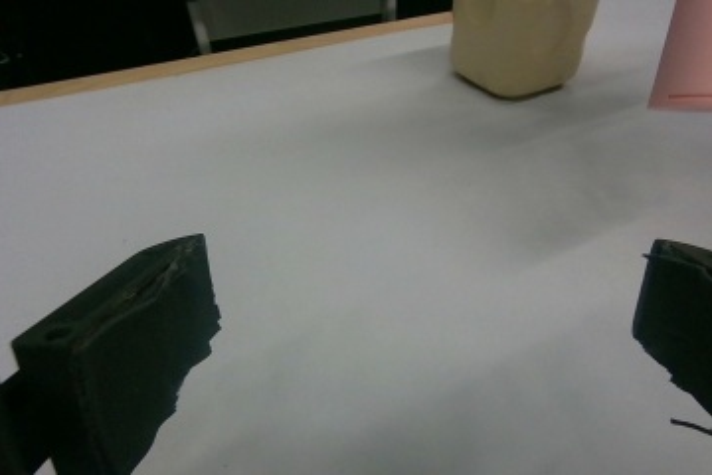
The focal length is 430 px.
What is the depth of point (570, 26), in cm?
29.6
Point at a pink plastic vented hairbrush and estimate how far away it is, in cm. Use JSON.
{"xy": [709, 70], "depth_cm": 16.2}
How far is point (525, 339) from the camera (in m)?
0.169
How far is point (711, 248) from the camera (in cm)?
20.6
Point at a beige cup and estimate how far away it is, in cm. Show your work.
Position in the image: (519, 36)
Edges: (451, 48), (582, 48)
Size in pixels = 582 - 451 = 131 px
True size: about 9.6 cm
Distance from the camera = focal length * true size / size in pixels = 430 * 9.6 / 131 = 31.5 cm
